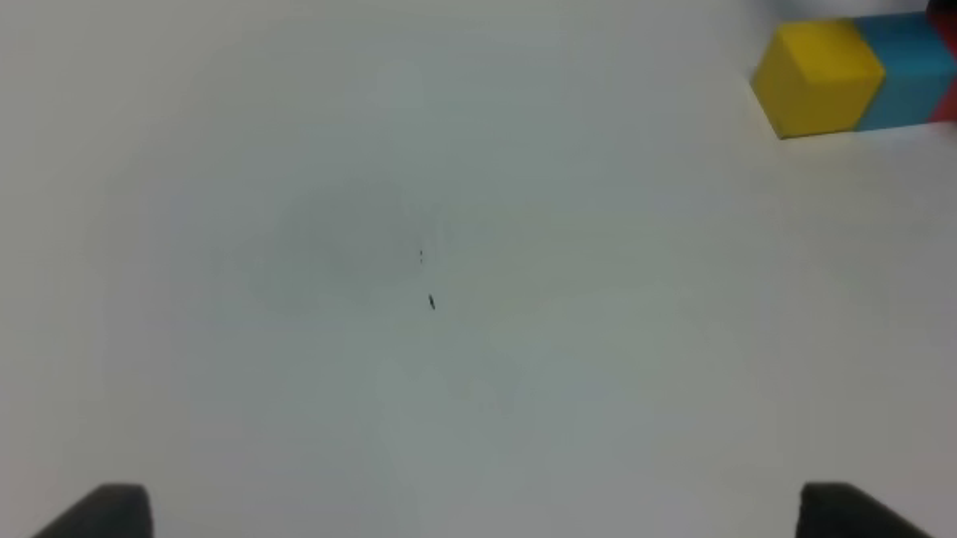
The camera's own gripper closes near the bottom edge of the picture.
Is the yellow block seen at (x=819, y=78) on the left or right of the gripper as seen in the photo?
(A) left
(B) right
(B)
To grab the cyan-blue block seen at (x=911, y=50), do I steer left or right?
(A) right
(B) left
(A)
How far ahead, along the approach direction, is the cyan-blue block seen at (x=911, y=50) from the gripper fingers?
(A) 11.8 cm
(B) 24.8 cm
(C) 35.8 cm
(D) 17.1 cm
(C)
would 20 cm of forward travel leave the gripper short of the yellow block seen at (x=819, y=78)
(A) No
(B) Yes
(B)
